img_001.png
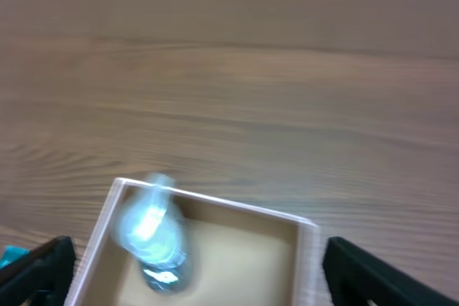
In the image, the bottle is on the left.
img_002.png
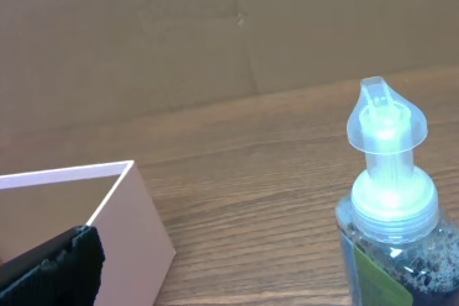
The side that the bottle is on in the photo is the right.
